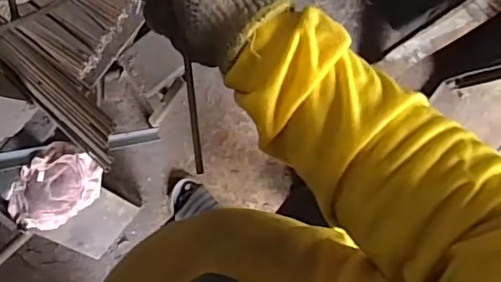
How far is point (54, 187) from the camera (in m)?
1.101
